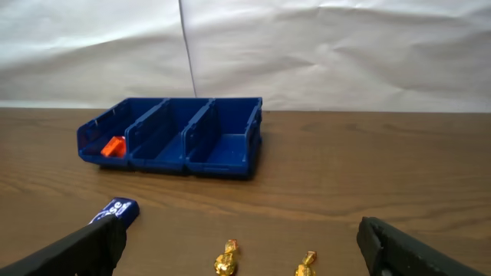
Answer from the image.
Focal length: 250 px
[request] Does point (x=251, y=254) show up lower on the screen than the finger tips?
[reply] yes
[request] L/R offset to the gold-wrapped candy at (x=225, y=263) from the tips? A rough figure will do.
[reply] 2cm to the left
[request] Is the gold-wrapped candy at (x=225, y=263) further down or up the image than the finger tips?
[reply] down
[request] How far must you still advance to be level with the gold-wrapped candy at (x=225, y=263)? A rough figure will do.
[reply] ~9cm
